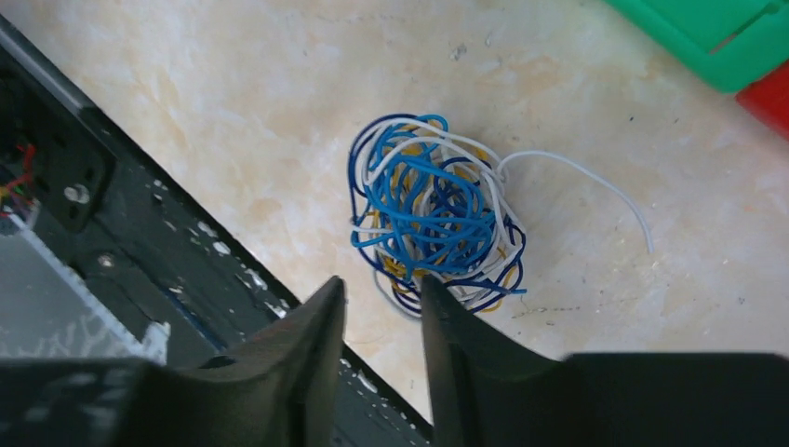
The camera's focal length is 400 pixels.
- Which way is the labelled teal container near (x=724, y=34) from the gripper, left or right? Return JSON.
- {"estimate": "right"}
- How far should I advance the hand so its fingertips are level with the labelled teal container near (x=724, y=34) in cm? Return JSON.
- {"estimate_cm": 4.7}
